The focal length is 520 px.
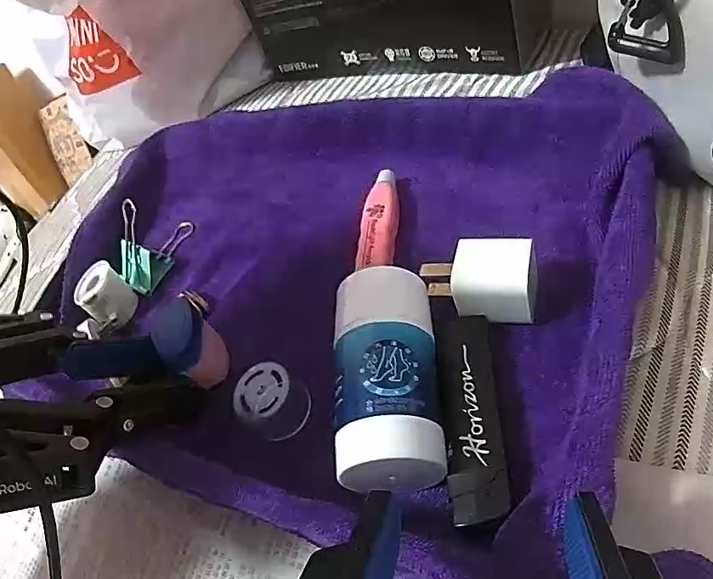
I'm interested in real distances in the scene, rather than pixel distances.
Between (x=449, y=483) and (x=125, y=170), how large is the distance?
0.321 m

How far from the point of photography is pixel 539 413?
0.169m

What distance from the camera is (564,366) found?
0.580 feet

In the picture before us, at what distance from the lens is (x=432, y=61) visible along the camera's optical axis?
13.54 inches

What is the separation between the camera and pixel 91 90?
38.7cm

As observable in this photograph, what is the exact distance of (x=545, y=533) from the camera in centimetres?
12.8

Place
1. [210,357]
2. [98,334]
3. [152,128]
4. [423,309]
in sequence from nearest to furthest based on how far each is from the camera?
[423,309] → [210,357] → [98,334] → [152,128]

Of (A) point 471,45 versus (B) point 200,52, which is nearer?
(A) point 471,45

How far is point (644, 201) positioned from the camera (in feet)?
0.574

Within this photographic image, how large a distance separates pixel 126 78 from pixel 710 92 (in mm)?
398

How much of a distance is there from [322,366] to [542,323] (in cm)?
9.1

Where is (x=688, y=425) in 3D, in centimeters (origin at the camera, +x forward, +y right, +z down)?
(14.9, 11.4, 4.5)

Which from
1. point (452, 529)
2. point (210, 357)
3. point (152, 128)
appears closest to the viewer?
point (452, 529)

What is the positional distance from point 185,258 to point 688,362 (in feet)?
0.886

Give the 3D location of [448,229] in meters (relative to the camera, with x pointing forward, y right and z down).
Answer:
(0.240, 0.042, -0.028)

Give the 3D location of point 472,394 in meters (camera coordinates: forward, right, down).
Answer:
(0.172, 0.039, 0.036)

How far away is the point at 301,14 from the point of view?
1.164 ft

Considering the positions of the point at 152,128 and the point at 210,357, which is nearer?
the point at 210,357

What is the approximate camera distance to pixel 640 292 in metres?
0.155

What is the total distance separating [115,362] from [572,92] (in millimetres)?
249

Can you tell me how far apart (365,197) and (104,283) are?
155 mm

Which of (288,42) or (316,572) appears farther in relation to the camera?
(288,42)

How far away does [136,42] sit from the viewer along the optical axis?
34.6cm
